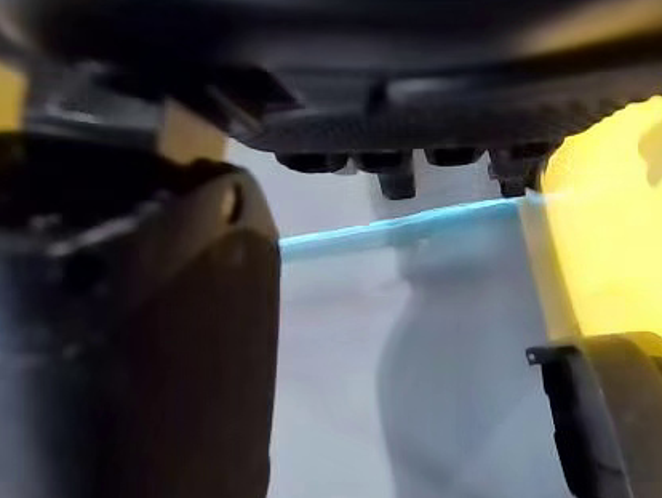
closest to cam between pixel column 642, row 468 and pixel column 171, row 240? Tell me briefly.
The closer one is pixel column 171, row 240.
the depth at pixel column 74, row 4? A rough figure will do. Tell me briefly.
Looks like 52 mm.
Is pixel column 250, row 2 in excess of 21 mm from the lens? Write 1 for yes and 0 for no.
1
What is the direct line distance between pixel column 501, row 130 and pixel column 111, row 458? A rough figure will do. Tell me briefly.
61 mm
Identify whichever of pixel column 501, row 130 and pixel column 15, row 306 lies farther from the camera. Tell me briefly.
It's pixel column 501, row 130.
how far away is pixel column 642, row 468 from pixel column 171, row 240
A rough figure will do. Tell me briefly.
Close to 231 mm.
How far is pixel column 111, row 458 from where the picture was taken? A rough figure will do. Tell me briefly.
Pixel column 111, row 458 sits about 44 mm away.
Length of the straight line joining pixel column 74, row 4 and pixel column 250, row 2? A rough figure will do. Tell me briefly.
Around 18 mm, point to point.
